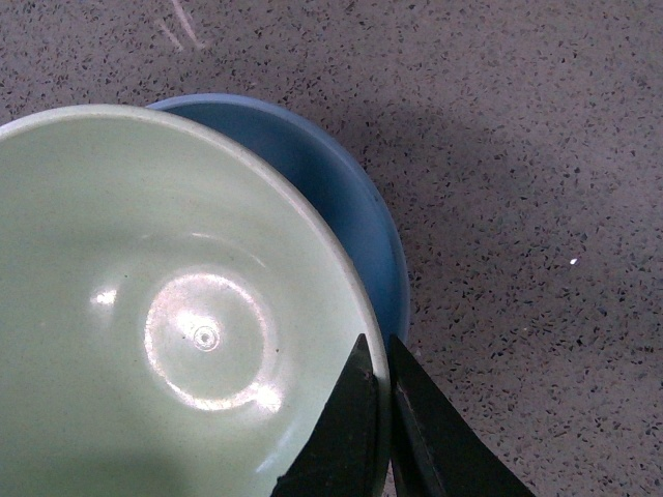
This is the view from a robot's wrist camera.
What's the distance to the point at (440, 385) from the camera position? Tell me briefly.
It's roughly 18.1cm from the lens.
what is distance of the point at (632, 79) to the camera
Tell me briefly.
18.1cm or so.
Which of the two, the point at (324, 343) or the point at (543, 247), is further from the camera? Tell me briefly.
Probably the point at (543, 247).
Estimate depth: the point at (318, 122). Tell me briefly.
The depth is 19.1cm.
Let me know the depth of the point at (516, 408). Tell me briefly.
Its depth is about 17.7cm.
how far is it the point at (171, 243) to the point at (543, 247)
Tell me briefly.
About 15.2cm, straight-line.
